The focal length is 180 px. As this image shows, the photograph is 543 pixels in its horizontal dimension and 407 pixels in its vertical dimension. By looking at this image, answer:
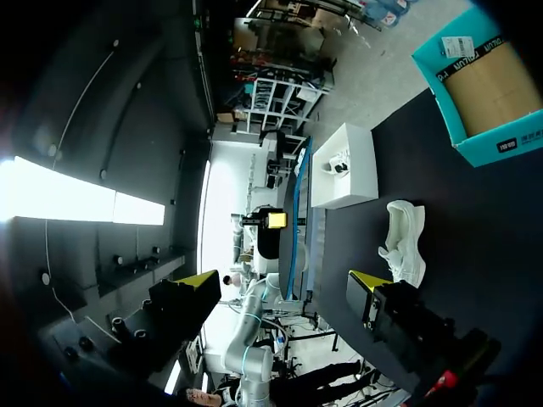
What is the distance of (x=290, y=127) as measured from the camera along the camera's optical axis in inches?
194.77

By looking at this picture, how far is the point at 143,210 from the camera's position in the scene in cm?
159.6

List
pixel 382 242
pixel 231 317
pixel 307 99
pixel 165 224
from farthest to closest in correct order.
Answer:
1. pixel 231 317
2. pixel 165 224
3. pixel 307 99
4. pixel 382 242

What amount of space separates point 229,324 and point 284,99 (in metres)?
6.310

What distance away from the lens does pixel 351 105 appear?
2.114m

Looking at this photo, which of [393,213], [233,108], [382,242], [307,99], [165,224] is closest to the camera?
[393,213]

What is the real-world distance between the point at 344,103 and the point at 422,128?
240.9 cm

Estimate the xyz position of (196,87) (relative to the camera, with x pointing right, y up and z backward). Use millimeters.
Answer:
(-1865, 2572, -2807)

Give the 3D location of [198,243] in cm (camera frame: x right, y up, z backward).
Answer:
(-234.6, -95.7, -440.2)

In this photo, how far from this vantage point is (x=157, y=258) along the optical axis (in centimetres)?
302.7

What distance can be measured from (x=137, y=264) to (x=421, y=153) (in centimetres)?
391.3

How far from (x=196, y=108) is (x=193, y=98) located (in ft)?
1.187

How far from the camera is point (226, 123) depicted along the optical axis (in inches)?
190.24

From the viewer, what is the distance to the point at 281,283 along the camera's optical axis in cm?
26.9

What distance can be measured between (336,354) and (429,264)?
2.484 m

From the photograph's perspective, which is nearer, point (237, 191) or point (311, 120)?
point (311, 120)

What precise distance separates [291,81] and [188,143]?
357.5 centimetres

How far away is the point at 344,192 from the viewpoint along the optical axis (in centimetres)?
88.0

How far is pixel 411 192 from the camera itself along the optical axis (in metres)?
0.460

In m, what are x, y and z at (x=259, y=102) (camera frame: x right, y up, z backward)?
(-0.542, 2.308, -3.349)

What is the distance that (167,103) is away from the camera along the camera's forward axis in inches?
108.17

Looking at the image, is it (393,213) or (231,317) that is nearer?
(393,213)

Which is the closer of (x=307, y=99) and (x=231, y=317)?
(x=307, y=99)
